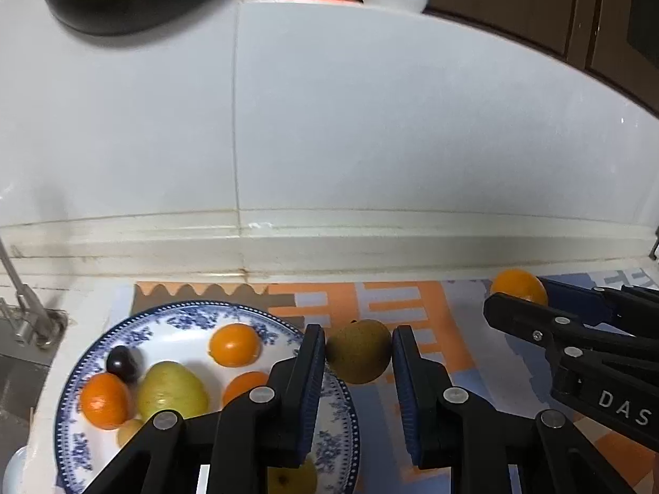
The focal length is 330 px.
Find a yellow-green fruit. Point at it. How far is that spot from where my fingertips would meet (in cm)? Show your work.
Where the fingertips would meet: at (357, 336), depth: about 13.1 cm
Yellow-green fruit: at (360, 347), depth: about 11.4 cm
Forward = object depth - fingertip depth = 11.4 - 13.1 = -1.7 cm
Right of the fingertips: about 0.1 cm
Down from the fingertips: about 0.0 cm
Total distance = sqrt(forward^2 + right^2 + down^2) = sqrt((-1.7)^2 + 0.1^2 + 0.0^2) = 1.7 cm
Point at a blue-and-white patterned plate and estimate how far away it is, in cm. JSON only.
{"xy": [175, 330], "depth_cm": 22.5}
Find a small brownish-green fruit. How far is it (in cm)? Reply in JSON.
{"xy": [292, 488], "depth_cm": 12.4}
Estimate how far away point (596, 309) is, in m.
0.140
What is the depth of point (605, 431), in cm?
18.5
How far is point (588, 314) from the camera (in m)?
0.143
